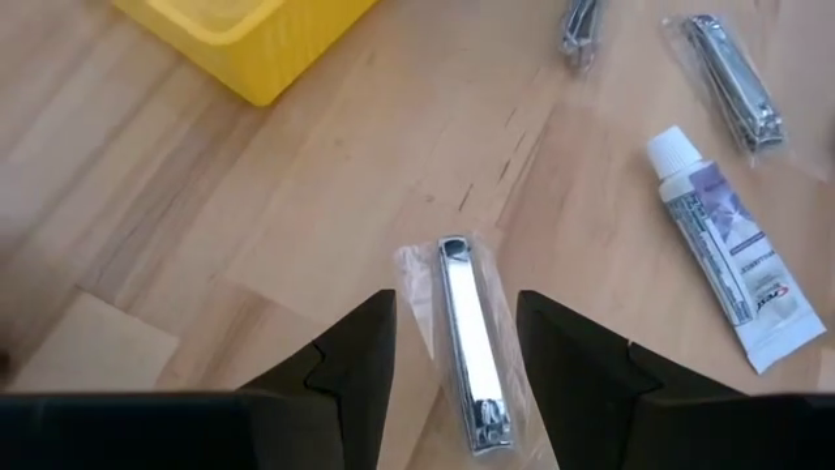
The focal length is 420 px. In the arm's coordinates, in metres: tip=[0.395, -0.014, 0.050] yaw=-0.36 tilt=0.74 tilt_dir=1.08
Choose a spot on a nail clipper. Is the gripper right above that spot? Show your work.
Nail clipper: at (469, 346)
Spot straight below the gripper: (432, 343)
Error right in the image ≈ 0.011 m
Error up in the image ≈ -0.002 m
Image right, in the arm's axes = (cos(yaw), sin(yaw)) = (cos(-0.36), sin(-0.36)) = (0.936, -0.352)
Image up, in the arm's axes = (-sin(yaw), cos(yaw)) = (0.352, 0.936)
Move = error right × image right + error up × image up = 0.011 × (0.936, -0.352) + (-0.002) × (0.352, 0.936) = (0.010, -0.006) m
Goal = tip + move = (0.395, -0.014) + (0.010, -0.006) = (0.405, -0.020) m
Distance to move = √(0.010² + (-0.006)²) = 0.012 m
Lined up (within 0.02 m)? 0.012 < 0.02, so yes
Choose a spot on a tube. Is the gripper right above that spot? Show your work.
Tube: at (723, 246)
Spot straight below the gripper: (432, 343)
Error right in the image ≈ 0.116 m
Error up in the image ≈ 0.036 m
Image right, in the arm's axes = (cos(yaw), sin(yaw)) = (cos(-0.36), sin(-0.36)) = (0.936, -0.352)
Image up, in the arm's axes = (-sin(yaw), cos(yaw)) = (0.352, 0.936)
Move = error right × image right + error up × image up = 0.116 × (0.936, -0.352) + 0.036 × (0.352, 0.936) = (0.121, -0.007) m
Goal = tip + move = (0.395, -0.014) + (0.121, -0.007) = (0.516, -0.021) m
Distance to move = √(0.121² + (-0.007)²) = 0.121 m
Lined up (within 0.02 m)? 0.121 ≥ 0.02, so no
